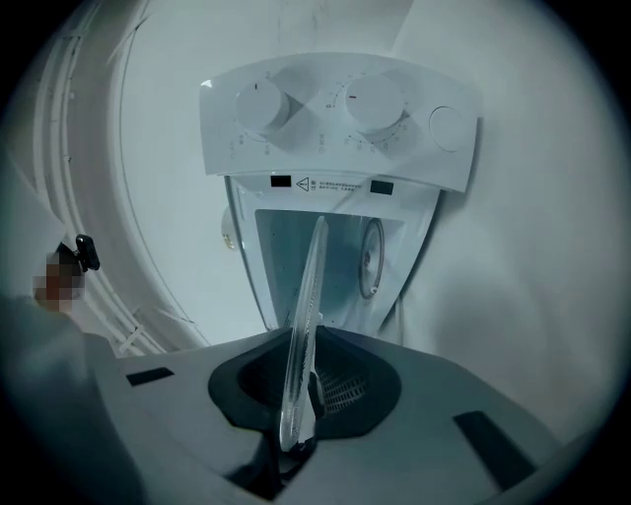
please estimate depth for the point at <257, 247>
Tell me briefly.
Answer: Looks like 196 millimetres.
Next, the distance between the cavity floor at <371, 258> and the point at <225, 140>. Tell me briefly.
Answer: About 310 millimetres apart.
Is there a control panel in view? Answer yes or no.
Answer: Yes
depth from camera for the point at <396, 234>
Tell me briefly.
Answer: About 174 millimetres from the camera.
